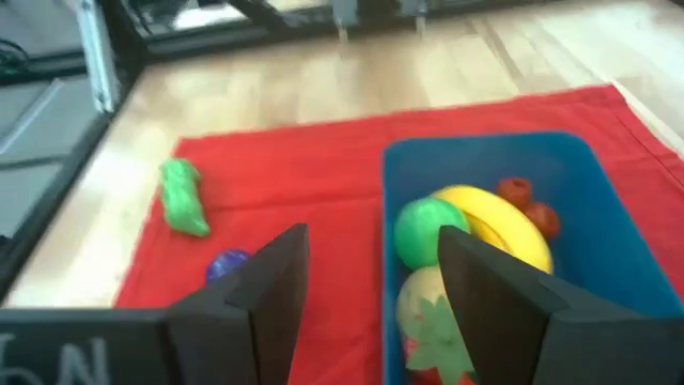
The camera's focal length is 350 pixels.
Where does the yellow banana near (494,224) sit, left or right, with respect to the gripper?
Right, as far as I can tell.
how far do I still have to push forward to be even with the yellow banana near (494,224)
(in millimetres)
103 mm from the fingertips.
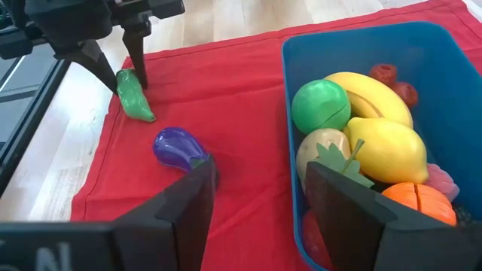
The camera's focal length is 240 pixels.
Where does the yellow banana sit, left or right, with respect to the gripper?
Right, as far as I can tell.
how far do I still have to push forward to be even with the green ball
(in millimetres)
95 mm from the fingertips.
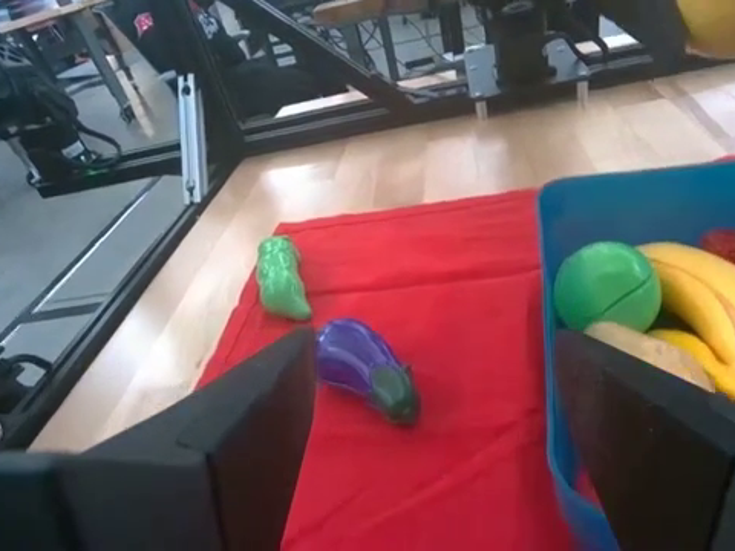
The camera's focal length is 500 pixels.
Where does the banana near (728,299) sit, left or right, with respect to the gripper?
Right, as far as I can tell.
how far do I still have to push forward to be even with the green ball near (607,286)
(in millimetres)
113 mm from the fingertips.
